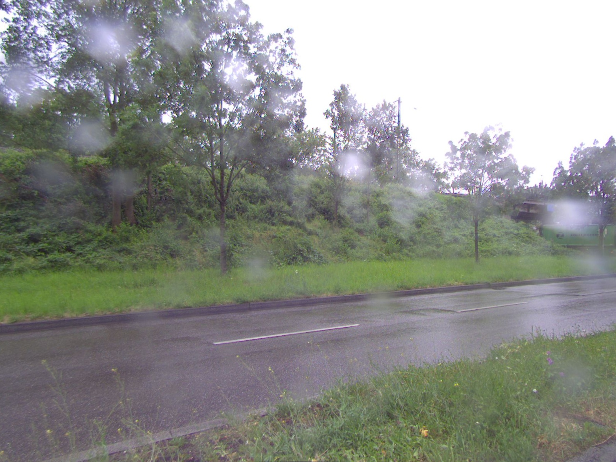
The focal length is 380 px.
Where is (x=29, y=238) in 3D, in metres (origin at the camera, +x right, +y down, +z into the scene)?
(-10.76, 0.29, 14.48)

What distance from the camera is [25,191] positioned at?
1699cm

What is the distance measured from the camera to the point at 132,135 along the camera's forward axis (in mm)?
10137

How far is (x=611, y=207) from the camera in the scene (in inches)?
1132

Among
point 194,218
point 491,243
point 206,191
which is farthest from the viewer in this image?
point 491,243

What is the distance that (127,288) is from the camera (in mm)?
10558

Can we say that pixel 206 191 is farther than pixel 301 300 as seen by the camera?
Yes

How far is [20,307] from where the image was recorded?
7.73m

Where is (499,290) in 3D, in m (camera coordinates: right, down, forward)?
(7.95, 2.35, 15.86)

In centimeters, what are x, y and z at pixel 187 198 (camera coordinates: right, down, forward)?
(-636, -164, 1986)

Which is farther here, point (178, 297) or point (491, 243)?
point (491, 243)

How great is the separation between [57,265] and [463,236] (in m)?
25.5

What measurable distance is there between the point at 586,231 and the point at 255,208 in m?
43.9

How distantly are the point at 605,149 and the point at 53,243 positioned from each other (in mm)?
34512

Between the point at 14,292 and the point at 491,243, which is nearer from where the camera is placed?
the point at 14,292

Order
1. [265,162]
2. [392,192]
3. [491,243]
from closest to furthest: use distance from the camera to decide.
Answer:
[265,162], [491,243], [392,192]

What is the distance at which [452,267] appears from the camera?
17.9 m

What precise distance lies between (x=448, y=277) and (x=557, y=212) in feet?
65.8

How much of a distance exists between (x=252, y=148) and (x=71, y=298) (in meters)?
6.16

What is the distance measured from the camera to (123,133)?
10520 millimetres

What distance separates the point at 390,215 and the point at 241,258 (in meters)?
13.3

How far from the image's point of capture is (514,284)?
1603 centimetres

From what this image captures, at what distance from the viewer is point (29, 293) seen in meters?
9.33
